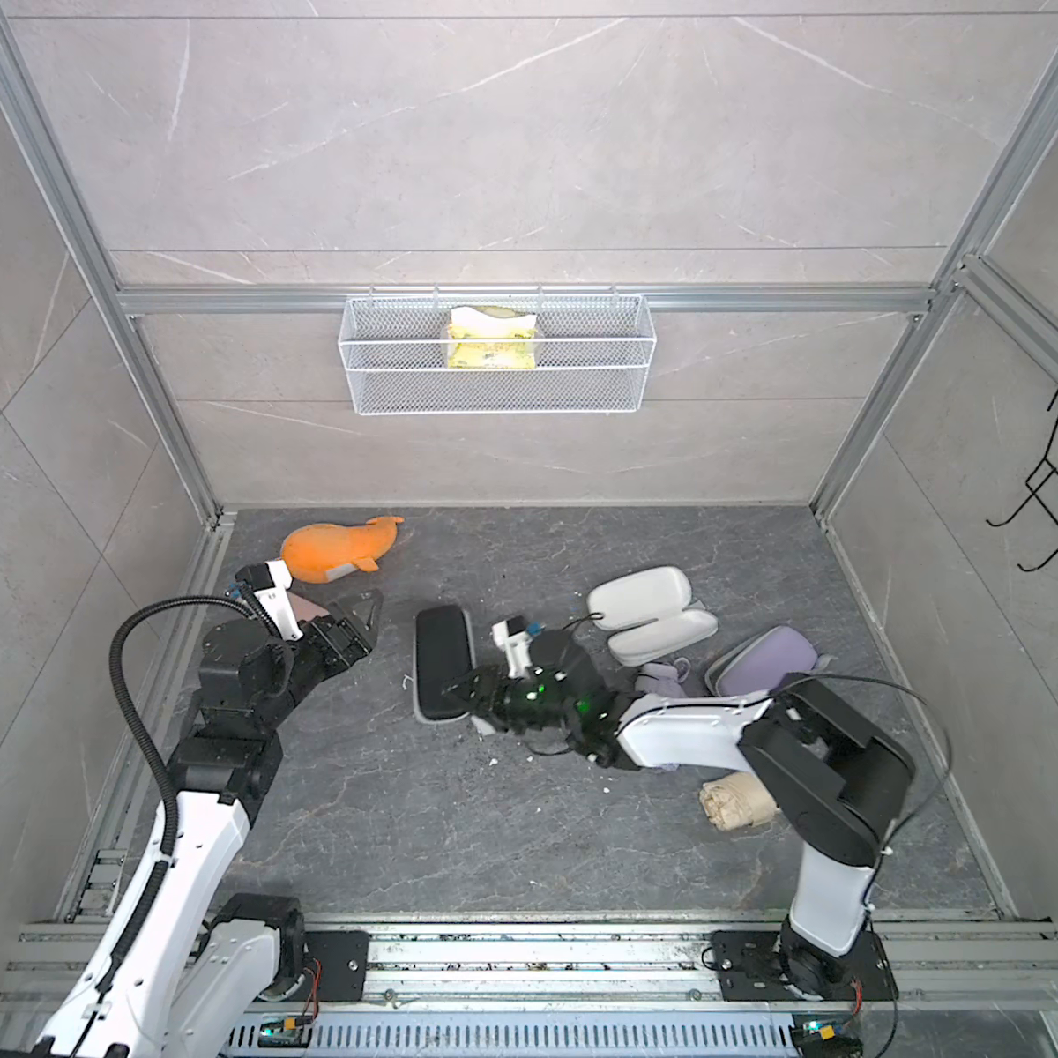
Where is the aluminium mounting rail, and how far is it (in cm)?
(932, 967), 76.7 cm
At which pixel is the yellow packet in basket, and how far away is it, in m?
(480, 336), 0.888 m
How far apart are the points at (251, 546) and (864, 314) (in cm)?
107.9
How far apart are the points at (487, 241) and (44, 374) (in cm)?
59.8
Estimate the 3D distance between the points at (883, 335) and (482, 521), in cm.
71.5
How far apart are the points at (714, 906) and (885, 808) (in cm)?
39.7
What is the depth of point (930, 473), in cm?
99.0
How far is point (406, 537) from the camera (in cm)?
118.9
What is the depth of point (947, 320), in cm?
94.2
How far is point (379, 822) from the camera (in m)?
0.86
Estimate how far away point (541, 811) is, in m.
0.87
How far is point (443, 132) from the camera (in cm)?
77.9
